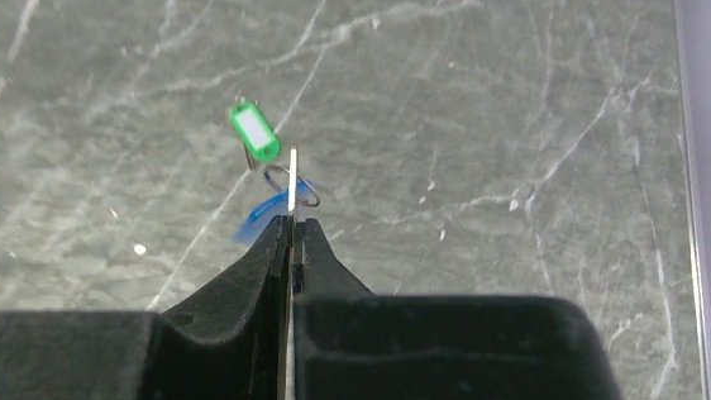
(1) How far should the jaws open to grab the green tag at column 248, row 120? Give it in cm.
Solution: 2.4 cm
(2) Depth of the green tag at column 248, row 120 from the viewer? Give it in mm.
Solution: 371 mm
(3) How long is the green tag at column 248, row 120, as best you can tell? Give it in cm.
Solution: 4.9 cm
